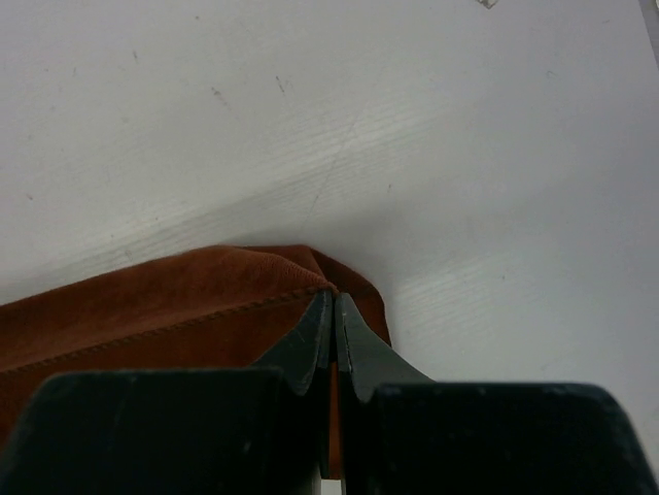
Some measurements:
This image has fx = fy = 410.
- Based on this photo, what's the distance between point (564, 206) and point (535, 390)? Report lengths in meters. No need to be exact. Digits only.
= 0.27
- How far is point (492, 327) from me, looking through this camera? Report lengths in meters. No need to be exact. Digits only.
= 0.28
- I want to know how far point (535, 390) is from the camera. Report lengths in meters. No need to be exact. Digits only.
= 0.03
